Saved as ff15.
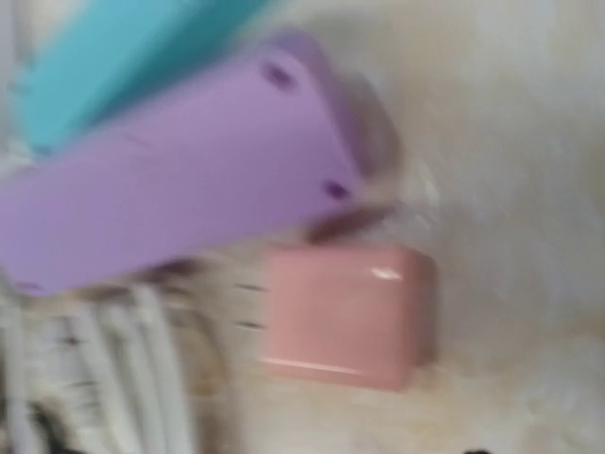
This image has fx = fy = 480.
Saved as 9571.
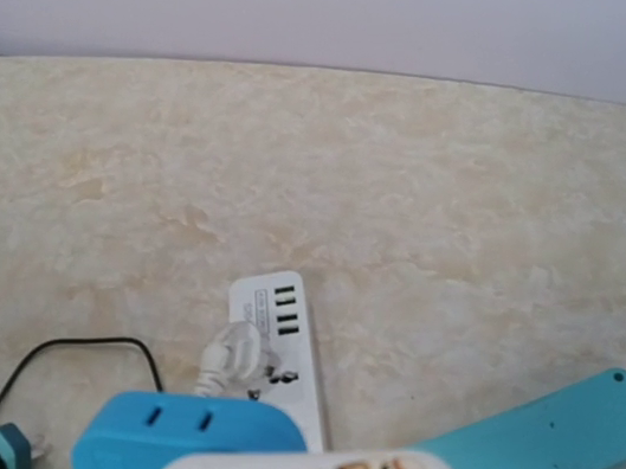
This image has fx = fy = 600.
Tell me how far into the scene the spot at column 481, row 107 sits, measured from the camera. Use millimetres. Relative to the camera, the spot at column 481, row 107 sits at a depth of 514mm.
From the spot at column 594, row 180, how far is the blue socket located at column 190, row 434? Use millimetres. Going straight from the spot at column 594, row 180 to the blue socket located at column 190, row 434 covers 415mm.
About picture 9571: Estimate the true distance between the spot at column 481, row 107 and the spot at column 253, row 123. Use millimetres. A straight line from the spot at column 481, row 107 to the spot at column 253, row 123 would be 201mm long.
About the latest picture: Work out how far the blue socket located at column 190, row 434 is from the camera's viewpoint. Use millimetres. The camera is separated from the blue socket located at column 190, row 434 by 122mm.
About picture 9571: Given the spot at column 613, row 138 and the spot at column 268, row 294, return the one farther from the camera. Given the spot at column 613, row 138 and the spot at column 268, row 294, the farther one from the lens is the spot at column 613, row 138.
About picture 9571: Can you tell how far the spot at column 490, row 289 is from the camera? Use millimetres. The distance between the camera and the spot at column 490, row 289 comes out to 399mm.
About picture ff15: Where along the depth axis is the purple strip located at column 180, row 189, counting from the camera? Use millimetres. The camera sees the purple strip located at column 180, row 189 at a depth of 146mm.
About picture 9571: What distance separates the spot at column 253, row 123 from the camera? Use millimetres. Relative to the camera, the spot at column 253, row 123 sits at a depth of 536mm.
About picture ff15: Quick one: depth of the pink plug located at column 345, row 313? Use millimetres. The scene depth at the pink plug located at column 345, row 313 is 135mm.
